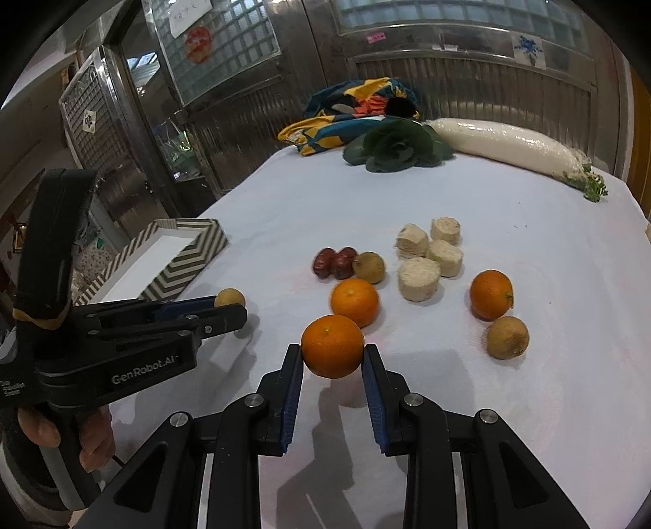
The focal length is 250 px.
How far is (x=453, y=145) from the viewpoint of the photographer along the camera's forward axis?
340 mm

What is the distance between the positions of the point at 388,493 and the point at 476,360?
9.5 cm

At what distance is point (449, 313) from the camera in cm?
16.1

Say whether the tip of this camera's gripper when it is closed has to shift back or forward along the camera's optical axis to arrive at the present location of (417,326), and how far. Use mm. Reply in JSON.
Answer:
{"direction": "forward", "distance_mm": 33}

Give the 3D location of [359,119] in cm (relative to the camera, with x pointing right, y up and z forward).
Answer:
(6.6, 34.0, 41.9)

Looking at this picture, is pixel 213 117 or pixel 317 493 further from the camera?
pixel 213 117

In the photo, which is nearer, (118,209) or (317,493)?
(317,493)

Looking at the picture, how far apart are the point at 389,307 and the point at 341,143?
0.440 meters

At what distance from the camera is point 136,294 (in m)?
0.282

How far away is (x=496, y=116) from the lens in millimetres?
381

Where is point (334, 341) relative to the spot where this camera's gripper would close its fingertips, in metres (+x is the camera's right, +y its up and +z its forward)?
(0.002, 0.013, -0.017)

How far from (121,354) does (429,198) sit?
30.8 centimetres

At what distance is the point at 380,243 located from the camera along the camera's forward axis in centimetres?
22.8

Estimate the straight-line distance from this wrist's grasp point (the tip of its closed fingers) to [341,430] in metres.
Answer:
0.045

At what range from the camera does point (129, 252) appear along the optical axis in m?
0.348

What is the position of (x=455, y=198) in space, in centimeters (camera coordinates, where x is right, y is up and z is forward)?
(15.0, 10.7, 25.5)

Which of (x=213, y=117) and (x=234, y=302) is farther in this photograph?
(x=213, y=117)

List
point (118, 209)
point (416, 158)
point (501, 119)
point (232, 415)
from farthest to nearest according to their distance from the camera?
point (118, 209)
point (501, 119)
point (416, 158)
point (232, 415)

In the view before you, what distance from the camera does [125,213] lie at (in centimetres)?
169.0

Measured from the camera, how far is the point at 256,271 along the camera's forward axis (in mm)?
245

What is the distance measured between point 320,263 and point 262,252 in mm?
90

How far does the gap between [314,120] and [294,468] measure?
58.5 cm

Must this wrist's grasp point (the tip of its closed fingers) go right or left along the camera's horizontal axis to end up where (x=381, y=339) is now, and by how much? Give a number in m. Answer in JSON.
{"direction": "right", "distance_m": 0.035}

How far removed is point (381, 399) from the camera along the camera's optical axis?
80 millimetres

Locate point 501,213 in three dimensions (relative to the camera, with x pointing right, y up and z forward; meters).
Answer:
(0.193, 0.083, 0.219)

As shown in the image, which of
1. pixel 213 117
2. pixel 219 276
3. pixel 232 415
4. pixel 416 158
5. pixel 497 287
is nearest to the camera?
pixel 232 415

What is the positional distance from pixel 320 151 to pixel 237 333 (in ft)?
1.441
